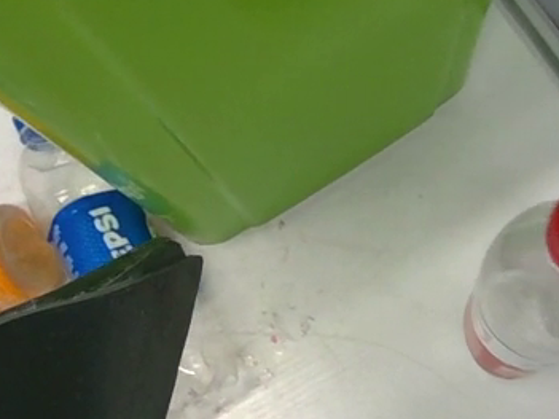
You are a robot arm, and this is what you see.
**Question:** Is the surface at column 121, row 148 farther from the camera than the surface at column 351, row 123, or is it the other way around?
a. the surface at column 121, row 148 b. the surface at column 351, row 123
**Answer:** b

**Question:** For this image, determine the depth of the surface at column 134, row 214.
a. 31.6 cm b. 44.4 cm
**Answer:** b

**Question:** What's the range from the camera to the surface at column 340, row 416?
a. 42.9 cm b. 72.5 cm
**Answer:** a

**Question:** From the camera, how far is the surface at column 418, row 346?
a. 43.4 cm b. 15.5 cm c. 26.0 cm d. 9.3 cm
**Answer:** a

